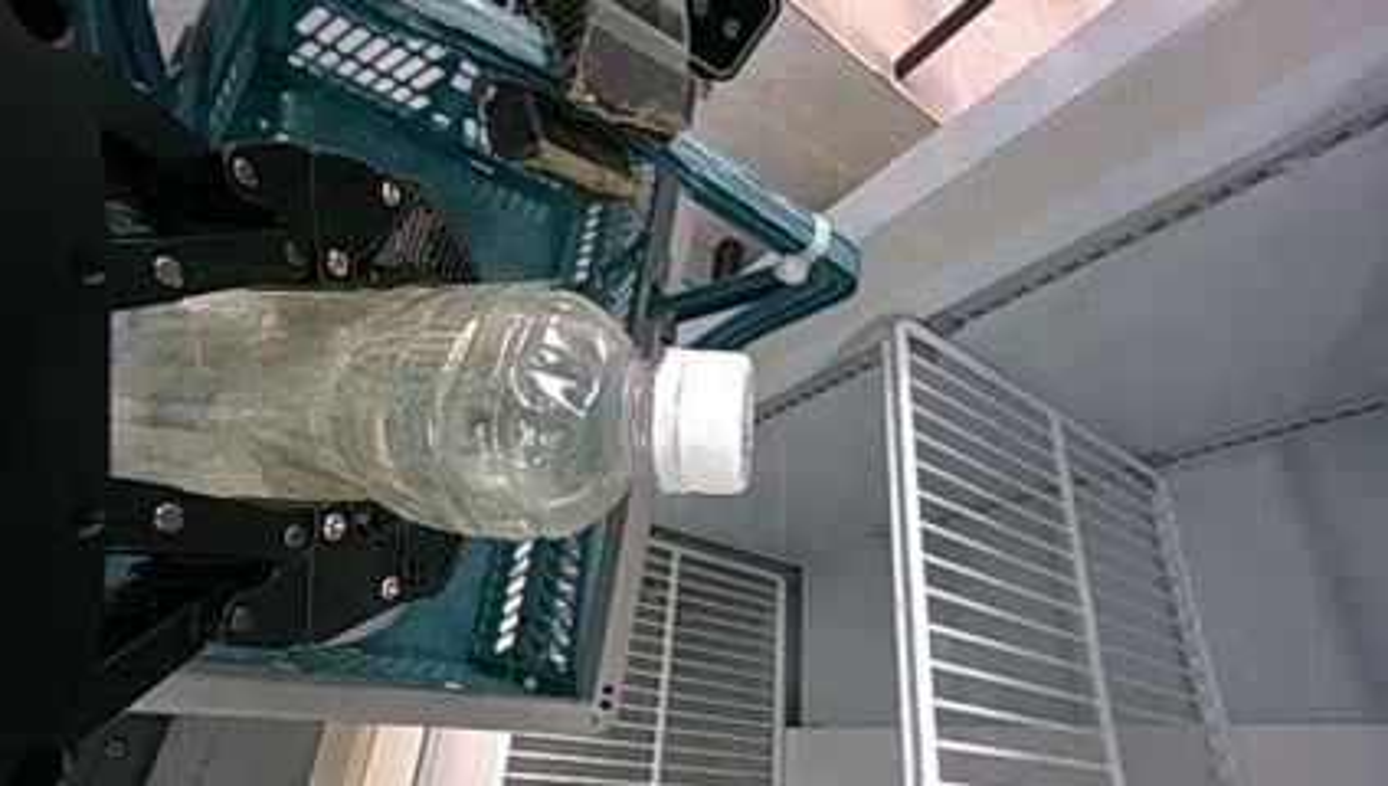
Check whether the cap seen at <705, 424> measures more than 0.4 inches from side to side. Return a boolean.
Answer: True
